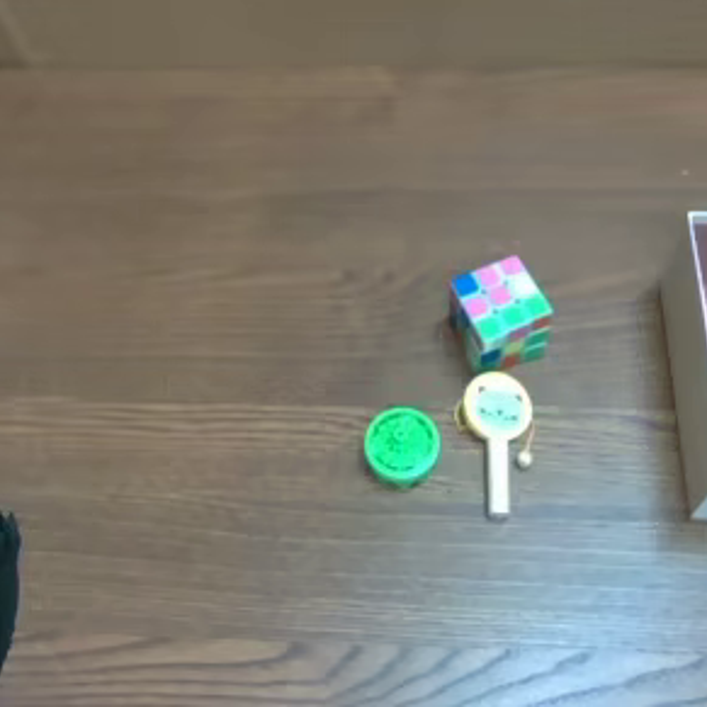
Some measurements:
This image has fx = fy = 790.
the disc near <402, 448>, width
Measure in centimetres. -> I'd estimate 5 centimetres.
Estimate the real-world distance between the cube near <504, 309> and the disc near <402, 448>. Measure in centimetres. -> roughly 12 centimetres
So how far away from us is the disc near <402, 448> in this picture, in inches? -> 21 inches, roughly.
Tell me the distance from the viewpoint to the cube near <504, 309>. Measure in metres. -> 0.56 metres or so.
